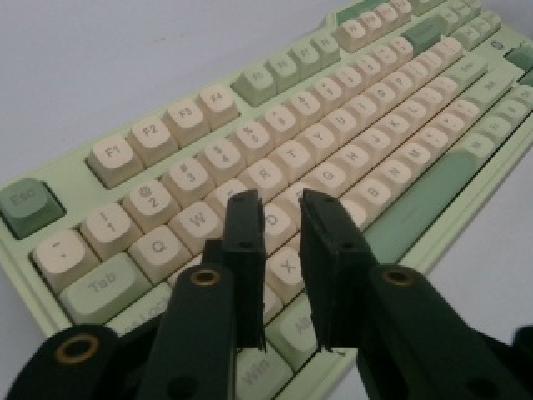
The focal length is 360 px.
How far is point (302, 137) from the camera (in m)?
0.17
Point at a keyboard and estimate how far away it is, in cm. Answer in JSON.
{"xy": [392, 114], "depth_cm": 19.4}
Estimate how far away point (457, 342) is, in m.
0.06
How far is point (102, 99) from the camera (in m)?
0.22
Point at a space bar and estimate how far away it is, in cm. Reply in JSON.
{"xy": [408, 217], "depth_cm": 15.5}
